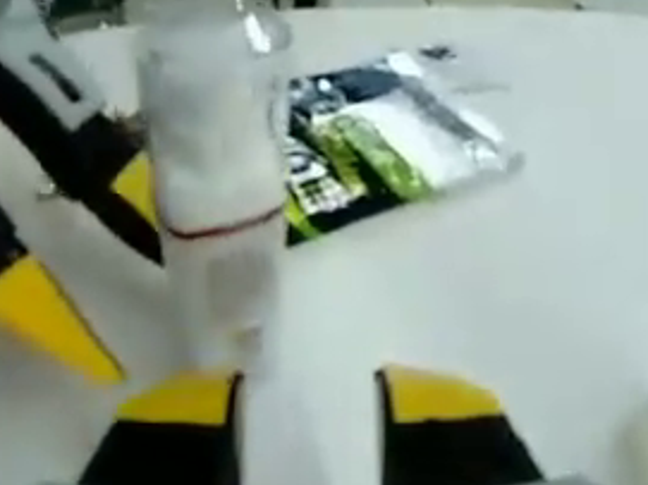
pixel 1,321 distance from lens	5 in
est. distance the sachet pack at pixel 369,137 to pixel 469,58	6 in
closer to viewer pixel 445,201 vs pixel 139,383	Pixel 139,383
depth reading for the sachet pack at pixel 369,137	10 in
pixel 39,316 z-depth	5 in
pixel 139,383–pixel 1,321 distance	2 in
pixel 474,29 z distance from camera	15 in
